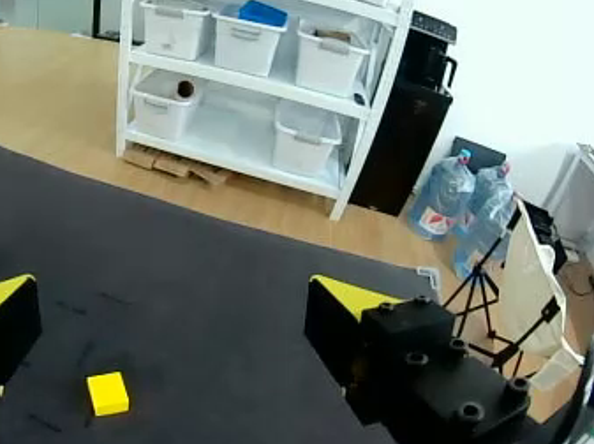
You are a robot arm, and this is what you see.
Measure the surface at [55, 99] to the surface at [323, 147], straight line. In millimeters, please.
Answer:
About 1713 millimeters
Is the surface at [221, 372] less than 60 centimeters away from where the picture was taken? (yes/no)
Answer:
Yes
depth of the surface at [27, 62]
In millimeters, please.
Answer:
About 2176 millimeters
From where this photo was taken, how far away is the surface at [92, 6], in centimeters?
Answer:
About 271 centimeters
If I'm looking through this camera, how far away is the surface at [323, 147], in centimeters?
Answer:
About 164 centimeters
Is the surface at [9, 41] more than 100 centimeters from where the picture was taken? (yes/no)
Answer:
Yes
